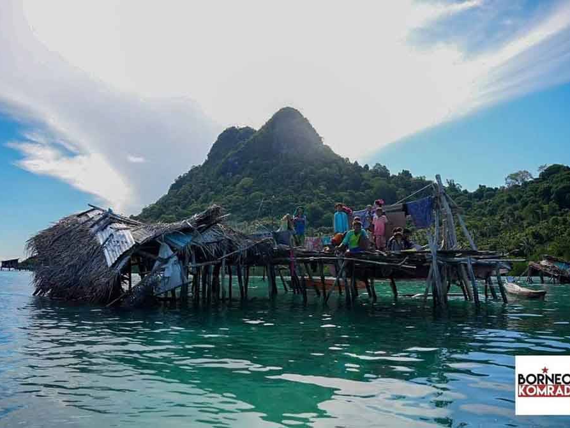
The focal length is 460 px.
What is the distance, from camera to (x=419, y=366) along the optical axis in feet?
21.7

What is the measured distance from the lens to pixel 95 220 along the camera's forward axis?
1877cm

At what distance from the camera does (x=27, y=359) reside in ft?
22.9

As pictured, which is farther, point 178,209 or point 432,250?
point 178,209

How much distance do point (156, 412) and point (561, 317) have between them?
11.6 m

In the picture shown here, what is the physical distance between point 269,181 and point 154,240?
58.6m

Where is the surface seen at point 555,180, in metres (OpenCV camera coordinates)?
(33.60, -4.16, 57.82)

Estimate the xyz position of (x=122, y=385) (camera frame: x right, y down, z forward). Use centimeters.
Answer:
(-200, 210, 560)

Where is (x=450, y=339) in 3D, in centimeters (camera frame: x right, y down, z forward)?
(319, 241, 891)

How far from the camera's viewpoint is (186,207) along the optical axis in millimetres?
66910

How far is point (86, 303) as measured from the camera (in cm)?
1690

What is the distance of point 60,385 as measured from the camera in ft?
18.3

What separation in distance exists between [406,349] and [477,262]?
857 cm

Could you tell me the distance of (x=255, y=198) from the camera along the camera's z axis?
211 feet

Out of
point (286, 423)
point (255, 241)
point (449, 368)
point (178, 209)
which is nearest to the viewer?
point (286, 423)

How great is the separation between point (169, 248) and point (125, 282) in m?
7.62

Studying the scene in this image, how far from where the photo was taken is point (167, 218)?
54.9 meters

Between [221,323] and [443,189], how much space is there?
837 cm

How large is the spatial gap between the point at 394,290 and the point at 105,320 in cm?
1065

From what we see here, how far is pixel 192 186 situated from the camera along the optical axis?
3061 inches

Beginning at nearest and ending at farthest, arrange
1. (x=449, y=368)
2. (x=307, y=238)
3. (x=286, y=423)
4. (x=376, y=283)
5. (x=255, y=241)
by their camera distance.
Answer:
1. (x=286, y=423)
2. (x=449, y=368)
3. (x=255, y=241)
4. (x=307, y=238)
5. (x=376, y=283)

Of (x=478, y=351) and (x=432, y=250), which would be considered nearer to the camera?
(x=478, y=351)
